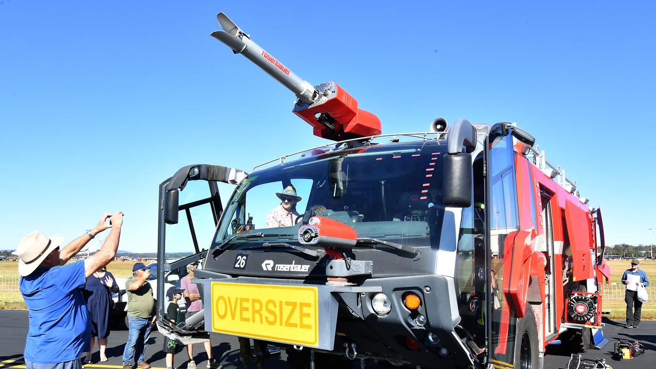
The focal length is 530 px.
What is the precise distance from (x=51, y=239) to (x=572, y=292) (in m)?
6.54

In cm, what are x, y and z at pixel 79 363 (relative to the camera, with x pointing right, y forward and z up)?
(-198, 421, -143)

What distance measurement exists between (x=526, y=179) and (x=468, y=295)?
7.52ft

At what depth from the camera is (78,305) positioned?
424 centimetres

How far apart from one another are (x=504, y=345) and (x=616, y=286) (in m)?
22.7

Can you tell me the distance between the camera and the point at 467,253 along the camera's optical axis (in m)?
4.01

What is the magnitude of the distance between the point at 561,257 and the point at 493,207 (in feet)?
10.8

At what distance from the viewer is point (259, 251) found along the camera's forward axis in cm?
457

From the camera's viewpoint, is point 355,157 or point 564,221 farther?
point 564,221

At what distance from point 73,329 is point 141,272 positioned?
4.43m

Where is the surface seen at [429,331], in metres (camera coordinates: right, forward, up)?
(0.73, 3.80, -1.06)

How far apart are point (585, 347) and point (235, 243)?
22.8 feet

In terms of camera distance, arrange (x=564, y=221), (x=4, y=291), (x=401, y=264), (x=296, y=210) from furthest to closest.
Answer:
(x=4, y=291)
(x=564, y=221)
(x=296, y=210)
(x=401, y=264)

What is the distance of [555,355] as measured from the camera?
919 cm

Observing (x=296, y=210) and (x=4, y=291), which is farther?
(x=4, y=291)

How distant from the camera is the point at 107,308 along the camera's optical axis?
8.68m

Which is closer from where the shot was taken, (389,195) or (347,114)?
(389,195)

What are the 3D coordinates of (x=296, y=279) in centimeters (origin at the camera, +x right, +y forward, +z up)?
(-25, 423, -75)

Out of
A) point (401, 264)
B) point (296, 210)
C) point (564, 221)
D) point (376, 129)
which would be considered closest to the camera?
point (401, 264)

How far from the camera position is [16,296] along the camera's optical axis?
23755 millimetres

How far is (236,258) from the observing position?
4728 mm

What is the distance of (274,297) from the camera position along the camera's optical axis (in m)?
4.12

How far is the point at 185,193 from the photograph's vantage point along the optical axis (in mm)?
5737
